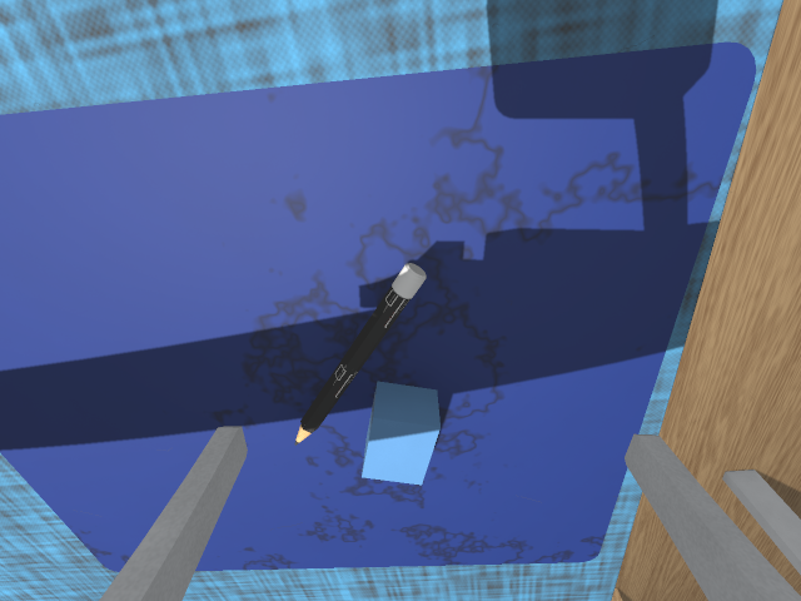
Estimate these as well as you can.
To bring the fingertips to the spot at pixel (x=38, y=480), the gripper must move 25.2 centimeters left, 13.6 centimeters down and 8.9 centimeters forward.
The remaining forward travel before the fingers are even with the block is 5.8 centimeters.
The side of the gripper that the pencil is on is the left.
